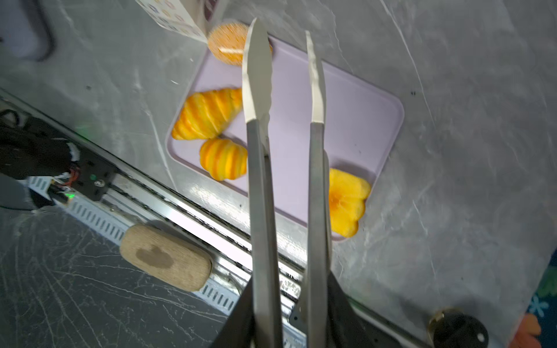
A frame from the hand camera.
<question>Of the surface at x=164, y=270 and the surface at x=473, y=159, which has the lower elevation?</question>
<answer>surface at x=473, y=159</answer>
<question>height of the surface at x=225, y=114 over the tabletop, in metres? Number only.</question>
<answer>0.031</answer>
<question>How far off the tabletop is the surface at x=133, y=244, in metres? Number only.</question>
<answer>0.040</answer>
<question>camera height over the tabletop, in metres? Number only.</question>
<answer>0.365</answer>
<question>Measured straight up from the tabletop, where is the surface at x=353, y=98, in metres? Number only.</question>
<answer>0.000</answer>
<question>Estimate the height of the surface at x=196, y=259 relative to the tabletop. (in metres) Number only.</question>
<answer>0.034</answer>
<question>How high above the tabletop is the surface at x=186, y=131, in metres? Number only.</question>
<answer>0.036</answer>
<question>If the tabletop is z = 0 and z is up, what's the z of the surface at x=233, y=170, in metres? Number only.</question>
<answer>0.035</answer>
